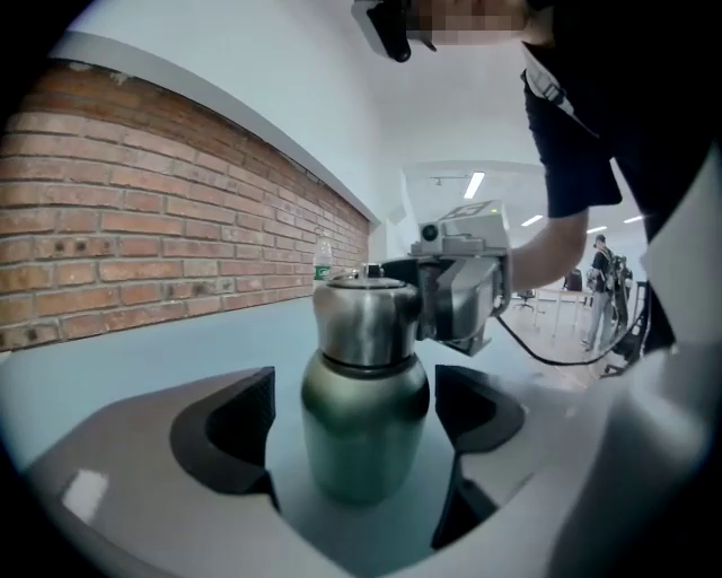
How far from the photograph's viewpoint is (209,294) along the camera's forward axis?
420 millimetres

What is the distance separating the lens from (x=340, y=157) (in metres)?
0.80

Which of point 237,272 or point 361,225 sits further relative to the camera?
point 361,225

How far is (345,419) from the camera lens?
0.06 m

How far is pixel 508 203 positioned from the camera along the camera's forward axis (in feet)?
9.53

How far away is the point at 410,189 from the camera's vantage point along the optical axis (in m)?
3.50

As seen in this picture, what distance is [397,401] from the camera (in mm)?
68

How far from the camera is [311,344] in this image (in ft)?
1.10

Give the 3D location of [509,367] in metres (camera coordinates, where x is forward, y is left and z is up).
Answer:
(0.236, -0.274, -0.143)

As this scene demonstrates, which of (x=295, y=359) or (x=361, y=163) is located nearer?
(x=295, y=359)

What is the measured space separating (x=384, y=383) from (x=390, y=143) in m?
2.27

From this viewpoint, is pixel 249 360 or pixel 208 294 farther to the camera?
pixel 208 294

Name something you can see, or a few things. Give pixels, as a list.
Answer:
- brick wall [168, 227]

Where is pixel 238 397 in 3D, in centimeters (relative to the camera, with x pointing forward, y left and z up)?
(6.2, 5.7, -5.1)

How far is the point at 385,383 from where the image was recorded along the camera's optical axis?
0.07 m

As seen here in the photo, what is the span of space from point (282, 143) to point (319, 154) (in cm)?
19.2

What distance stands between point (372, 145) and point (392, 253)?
1.08m

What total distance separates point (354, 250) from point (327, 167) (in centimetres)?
72.6
